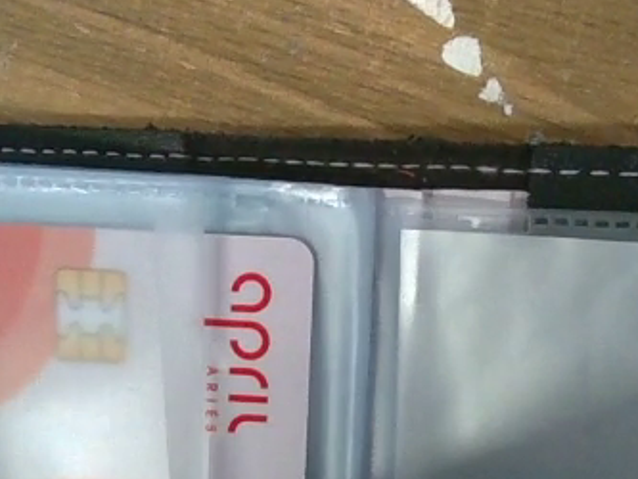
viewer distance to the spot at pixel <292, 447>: 88 millimetres.
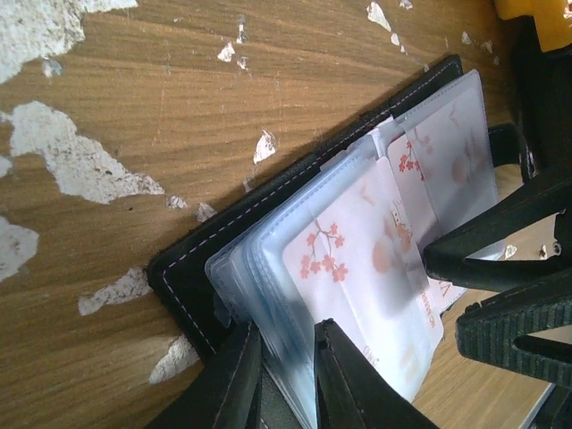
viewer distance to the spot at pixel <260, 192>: 98 millimetres.
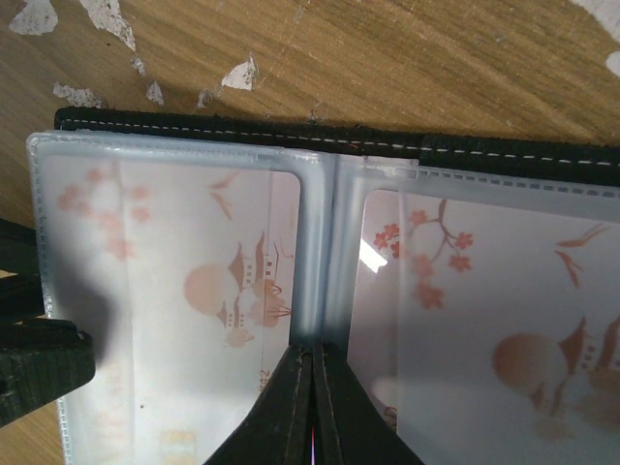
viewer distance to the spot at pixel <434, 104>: 76 millimetres.
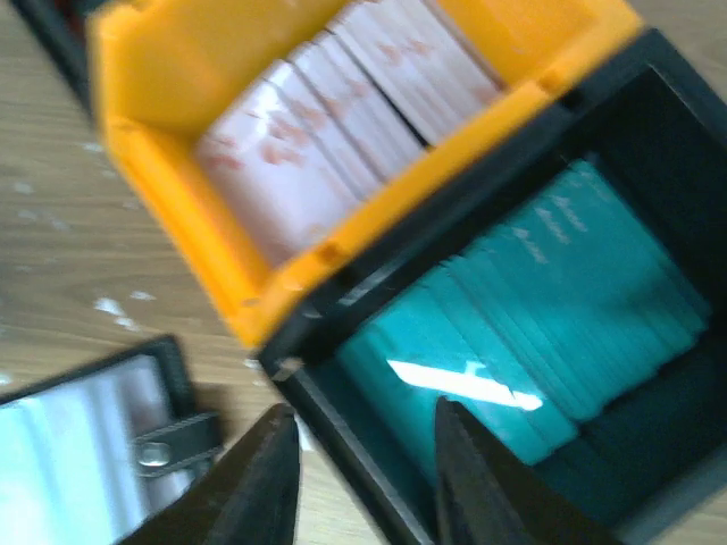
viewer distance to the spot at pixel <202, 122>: 218 millimetres.
